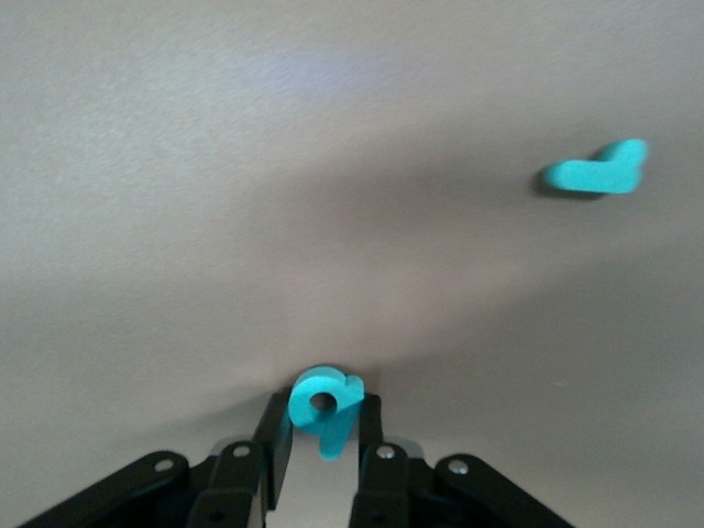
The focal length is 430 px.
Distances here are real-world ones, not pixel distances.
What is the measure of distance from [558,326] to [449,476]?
0.074 meters

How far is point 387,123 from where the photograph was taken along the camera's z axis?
0.446 ft

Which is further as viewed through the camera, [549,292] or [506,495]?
[549,292]

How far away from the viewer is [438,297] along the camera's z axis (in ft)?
0.492

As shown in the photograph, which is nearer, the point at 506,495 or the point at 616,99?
the point at 506,495

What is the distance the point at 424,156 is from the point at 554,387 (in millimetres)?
98

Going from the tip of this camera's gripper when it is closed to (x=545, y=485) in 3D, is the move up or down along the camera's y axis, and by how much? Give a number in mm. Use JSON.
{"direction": "down", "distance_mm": 28}

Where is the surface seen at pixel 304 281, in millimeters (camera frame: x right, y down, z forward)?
(-18, 5, 149)

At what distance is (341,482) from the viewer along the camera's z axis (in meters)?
0.170

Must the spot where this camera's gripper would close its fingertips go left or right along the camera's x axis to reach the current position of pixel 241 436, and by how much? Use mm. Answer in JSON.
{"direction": "left", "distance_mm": 34}

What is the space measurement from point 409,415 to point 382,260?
6.2 cm

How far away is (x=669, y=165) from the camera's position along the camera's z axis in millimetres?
137

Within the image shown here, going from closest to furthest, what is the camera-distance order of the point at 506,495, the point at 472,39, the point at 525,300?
the point at 506,495 → the point at 472,39 → the point at 525,300

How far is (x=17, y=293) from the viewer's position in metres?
0.153

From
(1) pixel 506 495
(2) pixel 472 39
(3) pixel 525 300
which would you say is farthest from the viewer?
(3) pixel 525 300

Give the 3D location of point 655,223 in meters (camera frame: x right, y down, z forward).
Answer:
(0.101, -0.014, 0.142)

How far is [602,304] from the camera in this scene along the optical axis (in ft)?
0.490

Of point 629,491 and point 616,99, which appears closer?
point 616,99

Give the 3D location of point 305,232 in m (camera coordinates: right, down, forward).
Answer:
(-0.017, -0.011, 0.145)

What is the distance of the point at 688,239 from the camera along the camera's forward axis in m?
0.143

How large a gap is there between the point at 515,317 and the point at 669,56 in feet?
0.308

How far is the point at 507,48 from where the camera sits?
0.130 metres

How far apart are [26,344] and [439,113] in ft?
0.559

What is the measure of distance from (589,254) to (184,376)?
0.152m

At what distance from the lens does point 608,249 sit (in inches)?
5.68

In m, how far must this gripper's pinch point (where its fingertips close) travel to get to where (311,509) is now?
0.042

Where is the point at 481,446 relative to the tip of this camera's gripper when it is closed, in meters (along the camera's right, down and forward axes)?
(0.060, 0.010, 0.001)
